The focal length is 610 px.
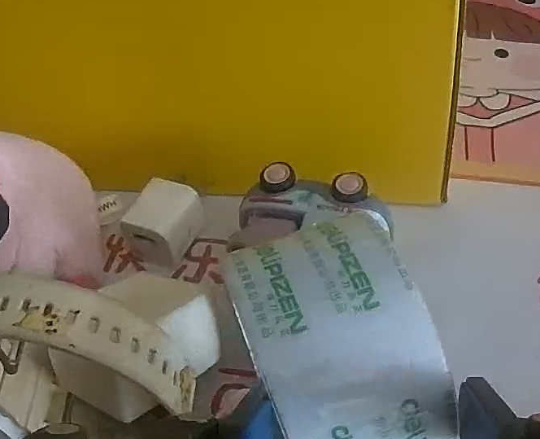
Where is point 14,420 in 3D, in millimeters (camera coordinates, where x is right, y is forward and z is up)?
(-96, 201, -71)

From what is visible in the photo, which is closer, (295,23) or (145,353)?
(145,353)

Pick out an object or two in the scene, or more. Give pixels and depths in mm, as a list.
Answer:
- white charger cube [162,226]: 256 mm
- cream watch strap [80,324]: 161 mm
- small grey toy car [308,202]: 231 mm

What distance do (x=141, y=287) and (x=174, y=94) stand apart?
3.33 inches

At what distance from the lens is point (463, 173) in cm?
28.5

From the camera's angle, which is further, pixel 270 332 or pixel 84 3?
pixel 84 3

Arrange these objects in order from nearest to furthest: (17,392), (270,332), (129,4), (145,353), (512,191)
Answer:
(270,332), (145,353), (17,392), (129,4), (512,191)

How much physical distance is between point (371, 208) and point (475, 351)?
69mm

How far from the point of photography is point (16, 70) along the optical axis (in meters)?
0.259

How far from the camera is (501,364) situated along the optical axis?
0.703ft

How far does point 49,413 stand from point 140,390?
4.6cm

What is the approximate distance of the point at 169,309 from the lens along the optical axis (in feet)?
0.658

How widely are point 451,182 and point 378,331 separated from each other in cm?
16.2

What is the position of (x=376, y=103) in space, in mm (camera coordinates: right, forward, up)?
(41, 236, 47)

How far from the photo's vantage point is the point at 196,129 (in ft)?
0.871

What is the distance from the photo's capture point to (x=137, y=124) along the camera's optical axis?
27.0 cm

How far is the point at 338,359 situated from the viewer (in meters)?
0.137

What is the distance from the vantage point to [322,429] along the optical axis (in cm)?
13.6
